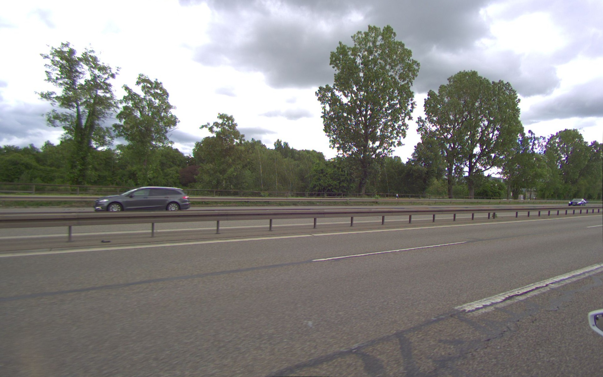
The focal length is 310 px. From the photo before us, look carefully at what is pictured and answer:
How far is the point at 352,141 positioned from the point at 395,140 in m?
7.03

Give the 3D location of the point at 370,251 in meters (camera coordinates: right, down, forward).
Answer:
(1.61, 1.40, 7.43)

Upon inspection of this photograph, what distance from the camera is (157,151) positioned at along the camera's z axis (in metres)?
30.7

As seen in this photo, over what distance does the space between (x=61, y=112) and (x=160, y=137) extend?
8.09 metres

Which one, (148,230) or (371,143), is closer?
(148,230)

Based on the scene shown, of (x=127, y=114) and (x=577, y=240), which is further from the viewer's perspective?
(x=127, y=114)

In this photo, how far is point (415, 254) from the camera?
7.22 meters

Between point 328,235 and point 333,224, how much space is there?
279 cm

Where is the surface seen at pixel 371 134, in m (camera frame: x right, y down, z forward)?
(9.98, -8.00, 45.89)

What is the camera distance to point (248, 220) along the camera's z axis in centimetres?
1338

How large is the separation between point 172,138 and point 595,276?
33.2 metres

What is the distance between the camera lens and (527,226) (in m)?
14.0

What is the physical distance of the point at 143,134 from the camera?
30.3 m

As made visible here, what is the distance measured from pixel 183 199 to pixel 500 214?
21570mm

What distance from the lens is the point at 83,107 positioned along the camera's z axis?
90.3 feet

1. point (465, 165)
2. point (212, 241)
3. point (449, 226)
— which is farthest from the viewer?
point (465, 165)

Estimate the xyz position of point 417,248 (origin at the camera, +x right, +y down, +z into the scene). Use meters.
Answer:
(2.95, 1.45, 8.04)

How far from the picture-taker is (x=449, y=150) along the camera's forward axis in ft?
189

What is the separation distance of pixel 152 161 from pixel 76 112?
7.15 m

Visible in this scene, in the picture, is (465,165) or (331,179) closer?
(331,179)

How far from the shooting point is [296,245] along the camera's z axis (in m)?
7.88

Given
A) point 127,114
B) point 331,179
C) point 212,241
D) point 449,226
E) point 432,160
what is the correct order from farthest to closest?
point 432,160 → point 331,179 → point 127,114 → point 449,226 → point 212,241

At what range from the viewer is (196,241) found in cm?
807
